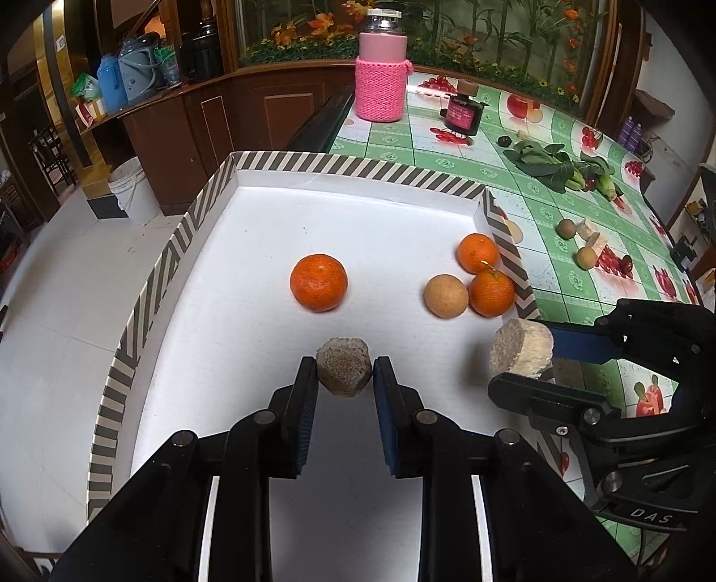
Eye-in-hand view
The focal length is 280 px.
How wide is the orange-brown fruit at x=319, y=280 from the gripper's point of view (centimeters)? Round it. approx. 3 centimeters
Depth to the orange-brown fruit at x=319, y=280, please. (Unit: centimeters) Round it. approx. 15 centimeters
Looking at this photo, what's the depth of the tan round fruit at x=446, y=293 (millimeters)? approx. 153 millimeters
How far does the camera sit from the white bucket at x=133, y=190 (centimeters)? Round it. approx. 117 centimeters
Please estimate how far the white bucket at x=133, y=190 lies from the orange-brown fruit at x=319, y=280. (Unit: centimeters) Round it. approx. 170 centimeters
